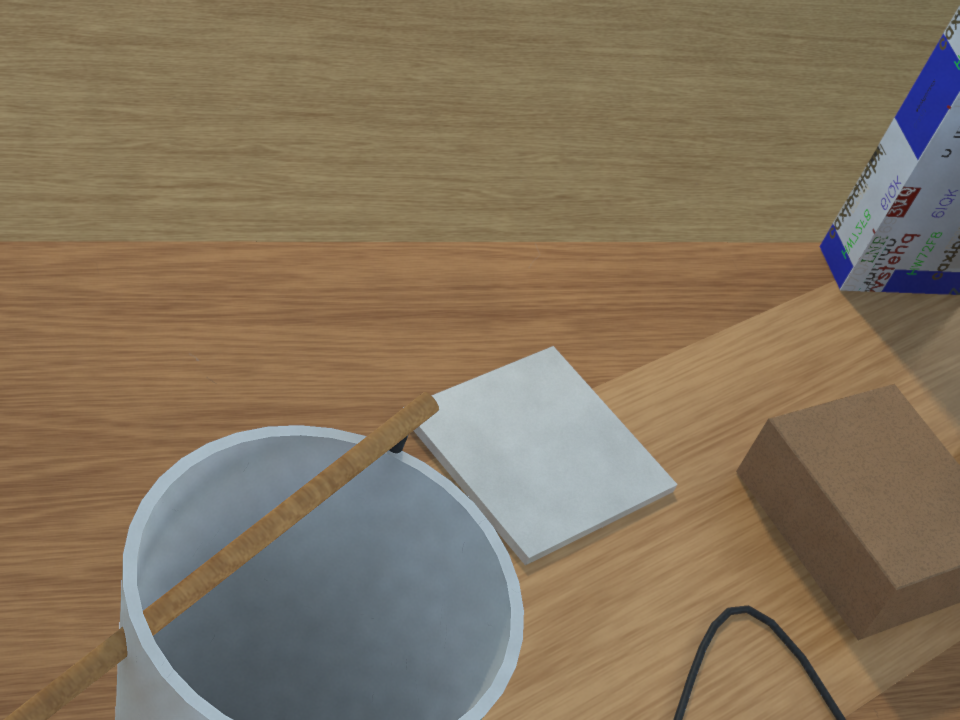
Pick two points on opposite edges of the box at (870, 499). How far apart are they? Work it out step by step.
Real span ~ 11.9 cm
Edges: (805, 409), (947, 606)
Span in pixels = sqrt((947 - 805)**2 + (606 - 409)**2) = 243 px
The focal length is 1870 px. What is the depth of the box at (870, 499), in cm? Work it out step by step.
Distance = focal length * real span / span in pixels = 1870 * 11.9 / 243 = 91.6 cm
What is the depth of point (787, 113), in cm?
277.0
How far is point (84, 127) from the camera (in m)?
2.312
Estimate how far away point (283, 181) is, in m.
2.351
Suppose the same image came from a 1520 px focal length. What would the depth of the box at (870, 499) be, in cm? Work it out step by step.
Distance = focal length * real span / span in pixels = 1520 * 11.9 / 243 = 74.4 cm
